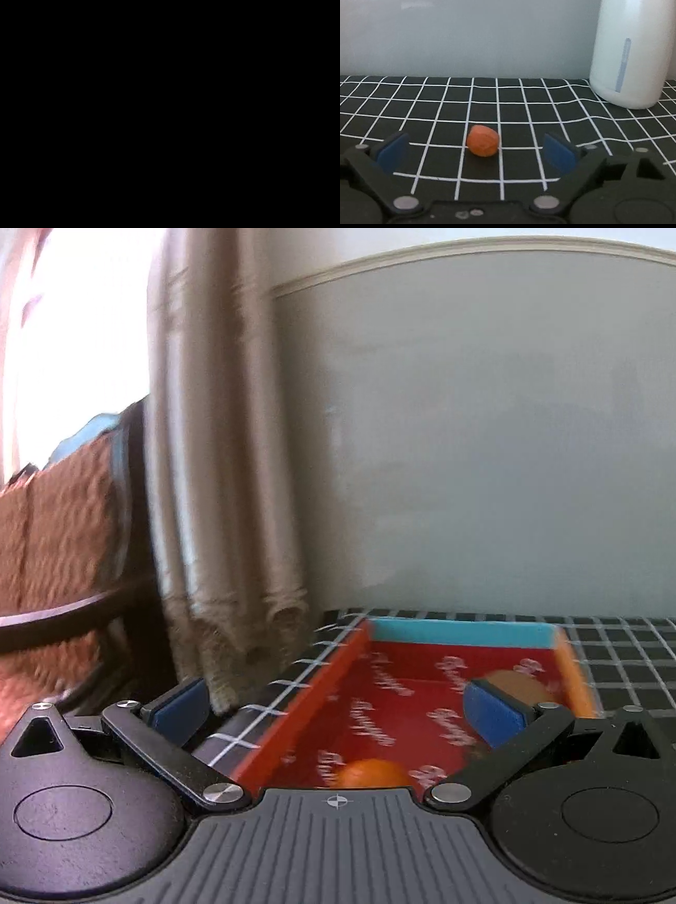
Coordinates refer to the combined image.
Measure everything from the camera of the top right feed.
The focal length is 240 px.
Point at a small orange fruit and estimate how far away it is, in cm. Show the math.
Pixel: (483, 144)
Endpoints: (466, 138), (499, 144)
Size in the image = √((499 − 466)² + (144 − 138)²) = 34 px
Physical size ≈ 3.2 cm
Depth = focal length × physical size / size in the image = 240 × 3.2 / 34 = 22.6 cm
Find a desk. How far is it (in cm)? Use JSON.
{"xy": [578, 117], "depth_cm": 28.5}
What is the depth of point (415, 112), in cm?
30.6
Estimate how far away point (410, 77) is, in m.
0.404
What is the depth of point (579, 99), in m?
0.320
